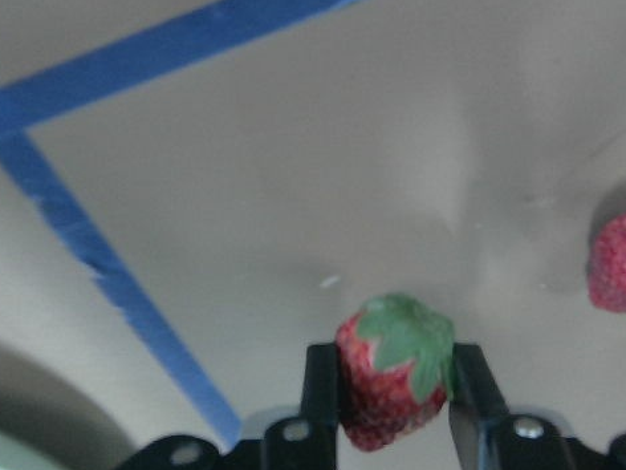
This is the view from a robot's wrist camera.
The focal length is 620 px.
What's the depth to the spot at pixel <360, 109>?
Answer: Maybe 0.138 metres.
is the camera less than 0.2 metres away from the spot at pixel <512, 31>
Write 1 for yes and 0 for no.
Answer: 1
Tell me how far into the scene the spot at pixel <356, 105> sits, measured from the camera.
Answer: Estimated at 0.137 metres.
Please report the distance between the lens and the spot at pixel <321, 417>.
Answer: Approximately 0.118 metres.
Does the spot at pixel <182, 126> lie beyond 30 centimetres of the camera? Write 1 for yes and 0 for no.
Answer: 0
